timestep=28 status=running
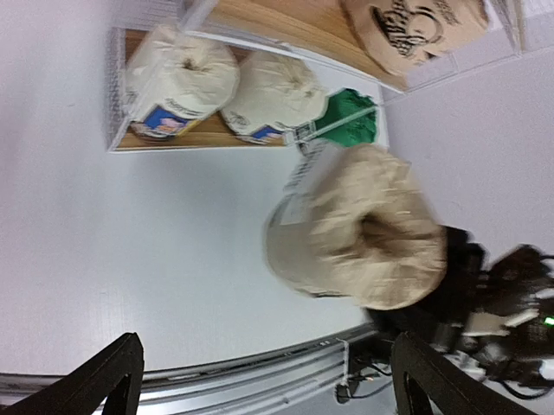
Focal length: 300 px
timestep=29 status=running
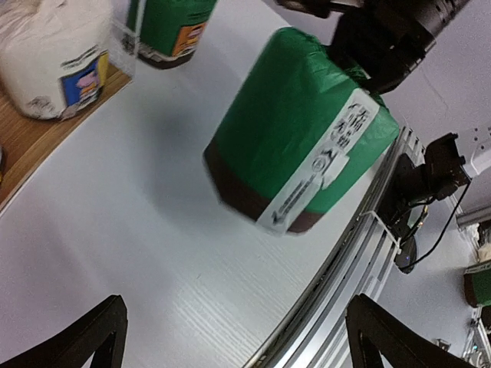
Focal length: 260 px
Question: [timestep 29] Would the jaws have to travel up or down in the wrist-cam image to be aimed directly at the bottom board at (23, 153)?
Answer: up

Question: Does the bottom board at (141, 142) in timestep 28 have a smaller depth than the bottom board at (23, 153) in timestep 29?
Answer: no

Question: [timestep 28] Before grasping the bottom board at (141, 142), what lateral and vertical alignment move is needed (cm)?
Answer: left 16.3 cm, up 0.7 cm

